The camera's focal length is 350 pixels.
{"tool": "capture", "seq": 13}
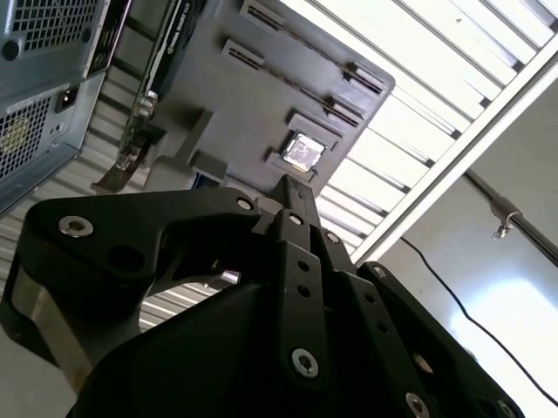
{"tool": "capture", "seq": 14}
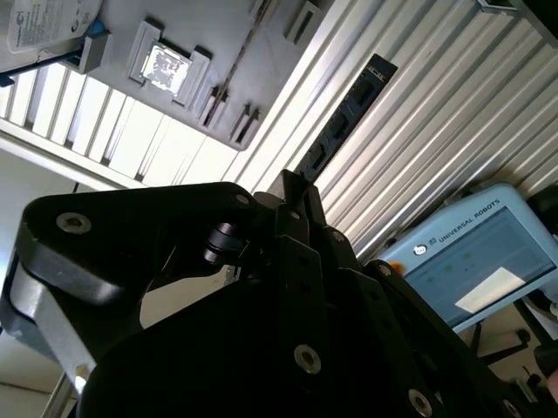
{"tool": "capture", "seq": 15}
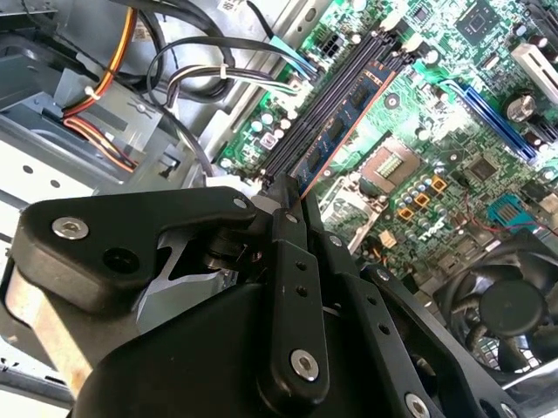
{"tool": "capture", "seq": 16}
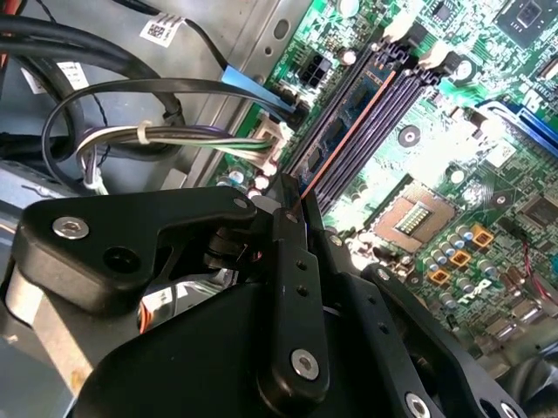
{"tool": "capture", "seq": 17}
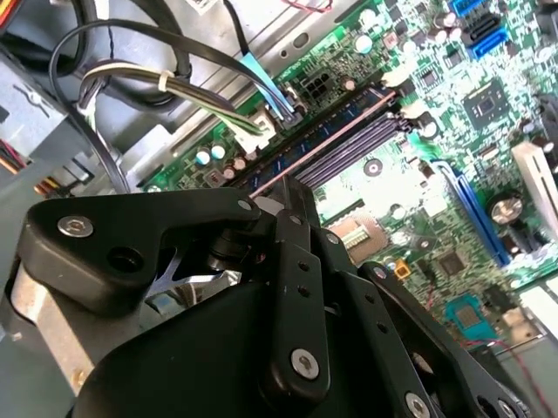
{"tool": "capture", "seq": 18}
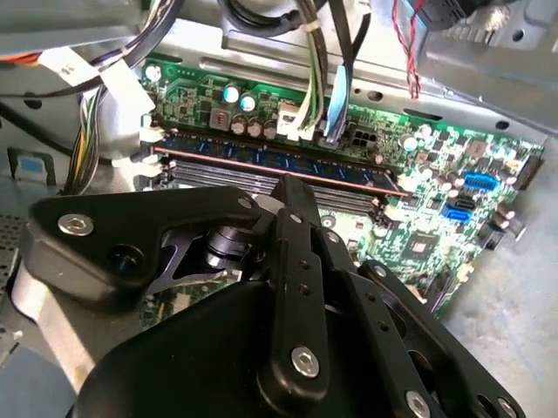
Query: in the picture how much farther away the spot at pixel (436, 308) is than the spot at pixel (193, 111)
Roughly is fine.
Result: About 81 mm.
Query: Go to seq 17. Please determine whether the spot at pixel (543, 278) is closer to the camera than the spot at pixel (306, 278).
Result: Nope
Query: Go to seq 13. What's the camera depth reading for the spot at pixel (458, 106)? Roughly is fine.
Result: The depth is 349 mm.
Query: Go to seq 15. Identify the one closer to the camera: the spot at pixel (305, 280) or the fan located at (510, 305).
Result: The spot at pixel (305, 280).
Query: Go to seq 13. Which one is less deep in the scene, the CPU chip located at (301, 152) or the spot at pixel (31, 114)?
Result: The nearer one is the spot at pixel (31, 114).
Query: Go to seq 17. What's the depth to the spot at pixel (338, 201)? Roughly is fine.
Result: It's roughly 228 mm from the lens.
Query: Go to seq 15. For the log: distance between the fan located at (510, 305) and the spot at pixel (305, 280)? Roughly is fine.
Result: 232 mm or so.
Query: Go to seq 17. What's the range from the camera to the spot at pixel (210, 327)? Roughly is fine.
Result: Close to 69 mm.
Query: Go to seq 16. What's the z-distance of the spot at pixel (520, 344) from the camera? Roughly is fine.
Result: Approximately 249 mm.
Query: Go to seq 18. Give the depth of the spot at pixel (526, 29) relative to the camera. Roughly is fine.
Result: Maybe 118 mm.
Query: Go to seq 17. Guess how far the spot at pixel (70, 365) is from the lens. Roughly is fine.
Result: Roughly 62 mm from the viewpoint.
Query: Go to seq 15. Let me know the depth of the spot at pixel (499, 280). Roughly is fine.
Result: Around 263 mm.
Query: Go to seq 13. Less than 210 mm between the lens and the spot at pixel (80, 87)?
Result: Nope
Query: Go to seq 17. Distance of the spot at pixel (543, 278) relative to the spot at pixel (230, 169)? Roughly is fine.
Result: 257 mm or so.
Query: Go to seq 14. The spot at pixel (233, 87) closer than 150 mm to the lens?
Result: Nope
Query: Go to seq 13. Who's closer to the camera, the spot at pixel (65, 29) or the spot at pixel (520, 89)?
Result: That would be the spot at pixel (65, 29).
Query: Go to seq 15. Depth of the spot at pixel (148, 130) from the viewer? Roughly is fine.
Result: Estimated at 227 mm.
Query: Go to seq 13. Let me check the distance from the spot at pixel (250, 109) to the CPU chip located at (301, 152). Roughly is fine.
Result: Somewhere around 68 mm.
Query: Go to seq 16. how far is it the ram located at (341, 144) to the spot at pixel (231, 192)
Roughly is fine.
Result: I get 86 mm.
